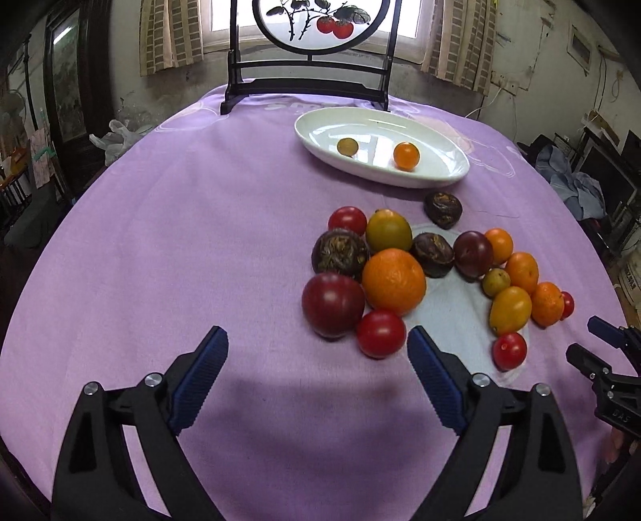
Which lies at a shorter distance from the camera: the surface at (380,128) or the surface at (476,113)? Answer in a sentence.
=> It's the surface at (380,128).
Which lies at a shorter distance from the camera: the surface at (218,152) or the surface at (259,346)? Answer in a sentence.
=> It's the surface at (259,346).
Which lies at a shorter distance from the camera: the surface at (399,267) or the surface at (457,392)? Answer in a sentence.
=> It's the surface at (457,392).
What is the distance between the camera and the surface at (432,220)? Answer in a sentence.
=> The surface at (432,220) sits about 0.238 m away.
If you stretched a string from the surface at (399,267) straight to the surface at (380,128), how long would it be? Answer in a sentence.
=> It's about 0.340 m.
